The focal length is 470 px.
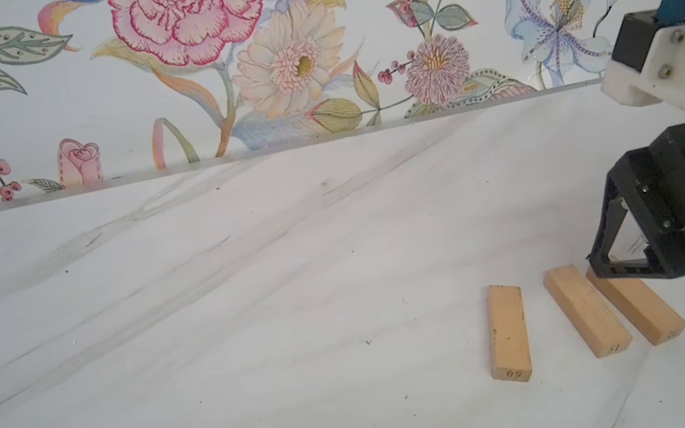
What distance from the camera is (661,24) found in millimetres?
278

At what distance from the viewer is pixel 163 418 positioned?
12.70 inches

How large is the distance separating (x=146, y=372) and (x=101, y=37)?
335 mm

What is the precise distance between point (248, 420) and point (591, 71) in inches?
26.22

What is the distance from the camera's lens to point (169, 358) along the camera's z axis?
36.0cm

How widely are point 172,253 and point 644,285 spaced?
16.15 inches

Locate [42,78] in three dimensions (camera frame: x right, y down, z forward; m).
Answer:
(-0.312, -0.128, 0.509)

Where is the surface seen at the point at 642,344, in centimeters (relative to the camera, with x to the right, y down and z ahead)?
(22.8, 9.3, 34.3)

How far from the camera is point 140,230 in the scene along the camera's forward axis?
477 millimetres

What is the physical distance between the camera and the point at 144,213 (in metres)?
0.496

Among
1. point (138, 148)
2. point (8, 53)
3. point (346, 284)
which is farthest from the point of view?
point (138, 148)

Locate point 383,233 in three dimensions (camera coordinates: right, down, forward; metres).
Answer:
(0.039, 0.019, 0.452)

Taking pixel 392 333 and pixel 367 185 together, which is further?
pixel 367 185

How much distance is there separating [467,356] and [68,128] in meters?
0.484

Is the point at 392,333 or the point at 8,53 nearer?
the point at 392,333

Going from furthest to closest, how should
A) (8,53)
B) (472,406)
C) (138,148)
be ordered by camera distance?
(138,148)
(8,53)
(472,406)

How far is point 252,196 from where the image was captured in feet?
1.664

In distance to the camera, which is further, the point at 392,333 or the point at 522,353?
the point at 392,333

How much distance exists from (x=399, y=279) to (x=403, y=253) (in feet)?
0.106

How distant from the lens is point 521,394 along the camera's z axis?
1.045 ft

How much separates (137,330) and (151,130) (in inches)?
10.34

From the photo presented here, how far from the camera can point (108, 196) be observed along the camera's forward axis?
52.3 cm

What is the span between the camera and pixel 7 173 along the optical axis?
548 mm
